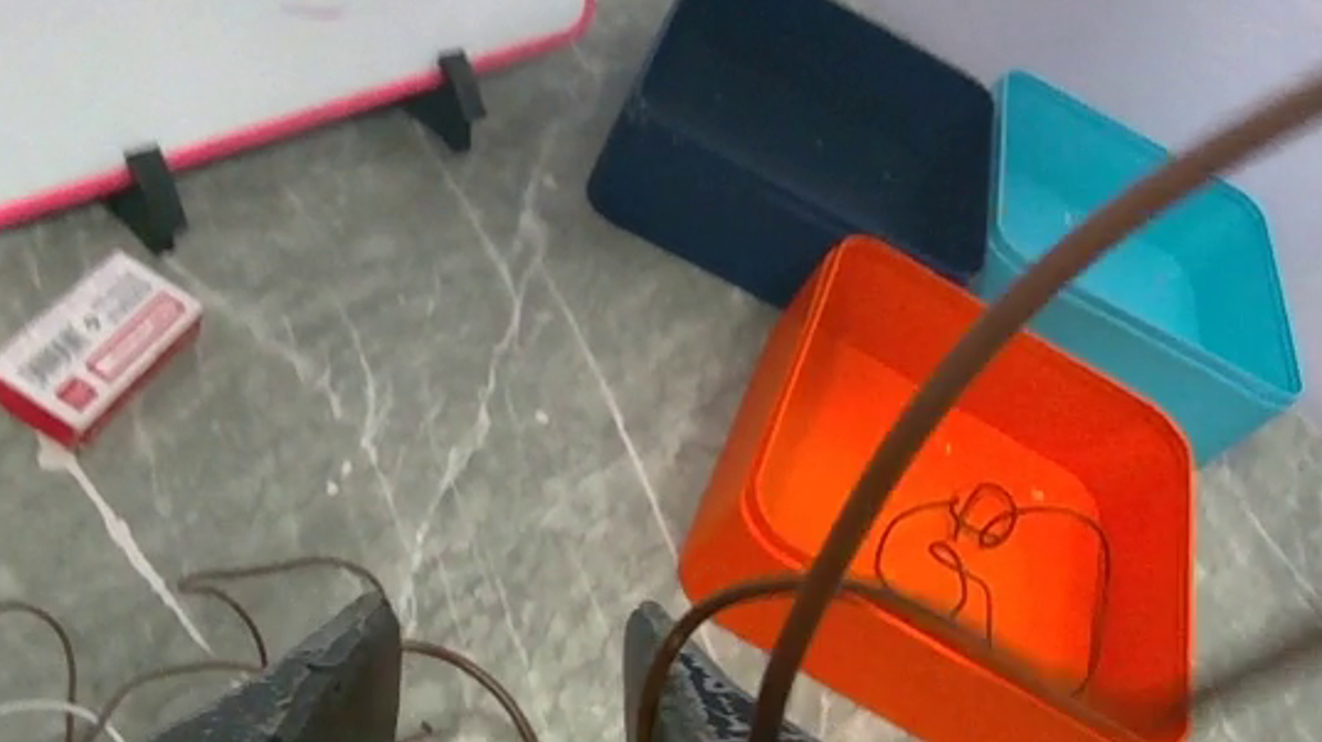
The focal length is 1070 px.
- Measuring sideways from the small red-and-white box @ (87, 353), which edge of the frame, right or left, could a ruler reach only in the longest distance?
- right
- Would the claim that the dark blue bin @ (797, 139) is smaller than the small red-and-white box @ (87, 353) be incorrect for the real objects?
- yes
- Sliding the small red-and-white box @ (87, 353) straight sideways out of the frame, which way is the shorter trip, right or left?
- left
